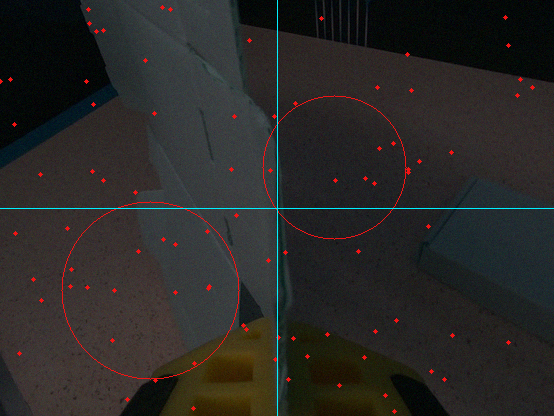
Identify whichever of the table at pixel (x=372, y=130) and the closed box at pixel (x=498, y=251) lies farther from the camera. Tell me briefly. The table is deeper.
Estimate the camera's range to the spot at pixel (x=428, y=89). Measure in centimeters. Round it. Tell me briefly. 51 centimetres.
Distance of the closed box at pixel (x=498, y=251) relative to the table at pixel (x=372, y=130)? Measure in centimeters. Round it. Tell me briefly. About 25 centimetres apart.
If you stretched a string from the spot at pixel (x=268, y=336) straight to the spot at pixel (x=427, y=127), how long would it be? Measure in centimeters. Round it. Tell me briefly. roughly 45 centimetres
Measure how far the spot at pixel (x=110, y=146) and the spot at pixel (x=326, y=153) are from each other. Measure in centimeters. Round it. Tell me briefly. Roughly 36 centimetres.
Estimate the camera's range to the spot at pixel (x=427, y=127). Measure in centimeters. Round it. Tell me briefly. 46 centimetres or so.
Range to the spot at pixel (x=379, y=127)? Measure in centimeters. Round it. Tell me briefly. I'd say 48 centimetres.
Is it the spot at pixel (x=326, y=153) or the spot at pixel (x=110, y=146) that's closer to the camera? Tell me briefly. The spot at pixel (x=326, y=153) is nearer.
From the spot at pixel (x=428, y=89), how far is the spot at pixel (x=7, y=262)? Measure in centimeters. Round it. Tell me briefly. About 64 centimetres, straight-line.
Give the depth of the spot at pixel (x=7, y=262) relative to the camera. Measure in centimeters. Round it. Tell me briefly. 43 centimetres.
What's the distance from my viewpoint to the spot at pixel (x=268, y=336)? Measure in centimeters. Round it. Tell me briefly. Its depth is about 8 centimetres.
